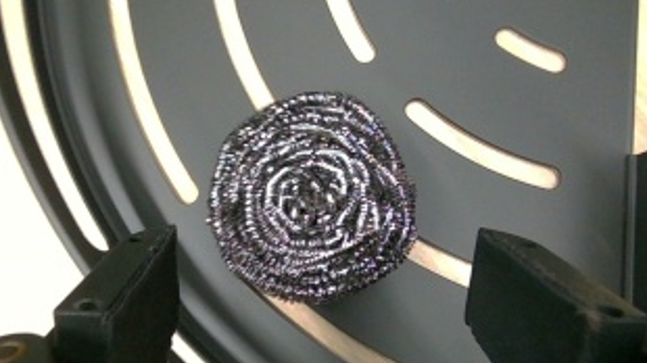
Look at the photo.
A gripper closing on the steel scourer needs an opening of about 5.4 centimetres.
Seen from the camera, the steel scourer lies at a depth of 11.9 centimetres.
